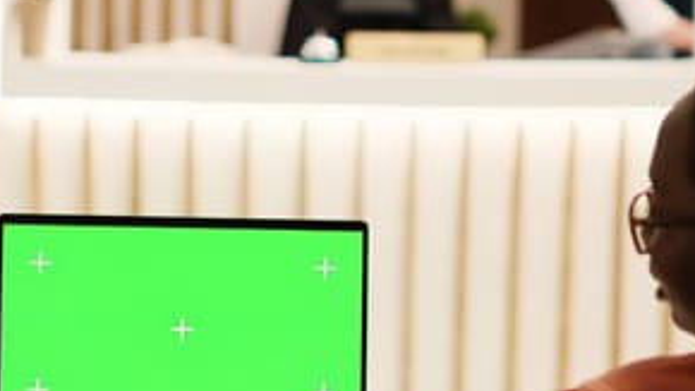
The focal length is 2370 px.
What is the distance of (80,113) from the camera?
437cm

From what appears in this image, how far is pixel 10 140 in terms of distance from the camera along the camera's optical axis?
438 centimetres

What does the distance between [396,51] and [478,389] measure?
2.21 feet

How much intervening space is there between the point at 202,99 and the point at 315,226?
164cm

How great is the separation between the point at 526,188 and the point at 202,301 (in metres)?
1.85

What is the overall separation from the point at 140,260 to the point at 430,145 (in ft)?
5.83

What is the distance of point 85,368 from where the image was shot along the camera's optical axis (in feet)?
8.57

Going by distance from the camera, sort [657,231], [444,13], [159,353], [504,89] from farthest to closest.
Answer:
1. [444,13]
2. [504,89]
3. [159,353]
4. [657,231]

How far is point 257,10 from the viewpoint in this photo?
7.67 meters

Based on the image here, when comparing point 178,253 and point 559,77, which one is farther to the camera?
point 559,77

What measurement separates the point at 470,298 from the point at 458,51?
18.5 inches

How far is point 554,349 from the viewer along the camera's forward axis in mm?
4541

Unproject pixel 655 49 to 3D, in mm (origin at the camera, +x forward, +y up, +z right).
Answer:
(5104, 313, 661)

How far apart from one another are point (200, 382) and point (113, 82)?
1753 mm

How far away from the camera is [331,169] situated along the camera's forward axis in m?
4.39

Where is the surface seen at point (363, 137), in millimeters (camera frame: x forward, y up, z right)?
(4373, 106, 29)

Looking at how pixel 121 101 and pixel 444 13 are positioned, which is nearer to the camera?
pixel 121 101

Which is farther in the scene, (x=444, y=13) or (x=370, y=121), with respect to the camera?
(x=444, y=13)

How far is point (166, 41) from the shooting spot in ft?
25.2

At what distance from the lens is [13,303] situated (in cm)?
263

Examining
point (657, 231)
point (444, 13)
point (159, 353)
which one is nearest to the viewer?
point (657, 231)

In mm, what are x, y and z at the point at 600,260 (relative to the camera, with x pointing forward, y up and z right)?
(4504, -123, 480)

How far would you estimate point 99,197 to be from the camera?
4.41m
